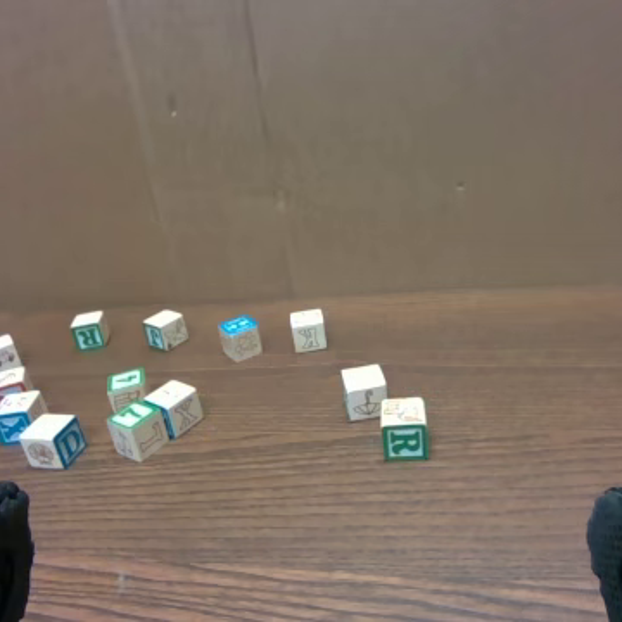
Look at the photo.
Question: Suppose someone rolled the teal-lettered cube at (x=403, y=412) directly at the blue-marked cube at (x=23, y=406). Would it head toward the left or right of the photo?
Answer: left

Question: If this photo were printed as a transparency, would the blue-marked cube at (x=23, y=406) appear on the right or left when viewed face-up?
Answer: left

